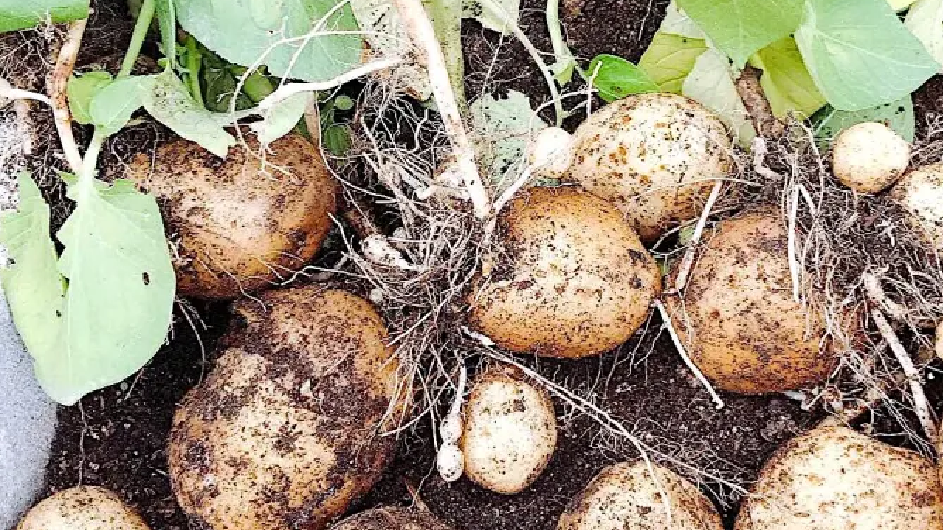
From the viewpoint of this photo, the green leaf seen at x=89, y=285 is 0.613 m away.
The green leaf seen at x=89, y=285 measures 0.055 m across.
